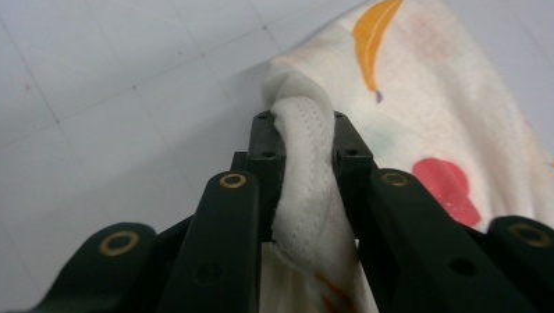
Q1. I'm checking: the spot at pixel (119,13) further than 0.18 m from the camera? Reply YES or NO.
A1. NO

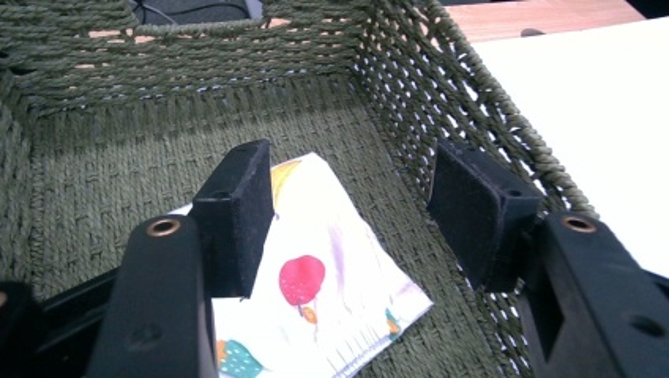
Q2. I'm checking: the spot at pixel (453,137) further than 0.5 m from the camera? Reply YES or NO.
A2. NO

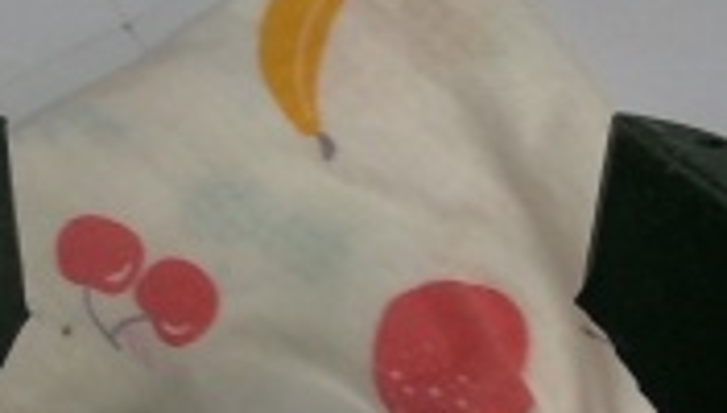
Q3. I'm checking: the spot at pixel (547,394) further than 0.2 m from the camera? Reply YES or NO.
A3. NO

